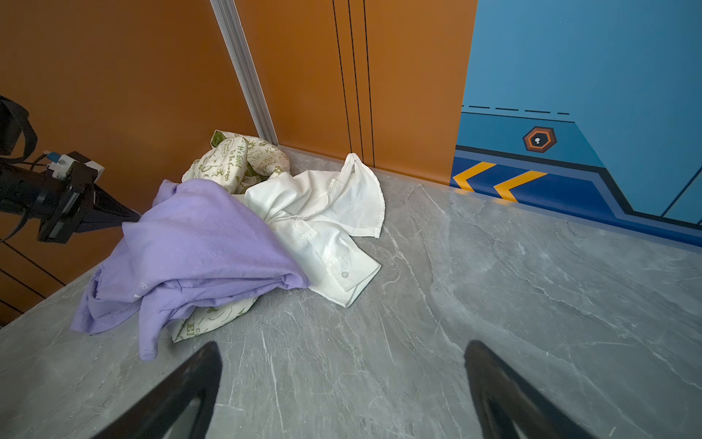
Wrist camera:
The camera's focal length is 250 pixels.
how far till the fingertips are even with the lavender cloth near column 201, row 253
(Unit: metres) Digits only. 0.215
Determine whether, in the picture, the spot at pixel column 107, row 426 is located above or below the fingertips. Below
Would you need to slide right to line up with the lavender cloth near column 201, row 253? No
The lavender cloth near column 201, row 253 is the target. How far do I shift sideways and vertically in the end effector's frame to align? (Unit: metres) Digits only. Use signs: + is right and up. (-0.189, -0.110)
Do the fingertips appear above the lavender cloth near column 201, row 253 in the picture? No
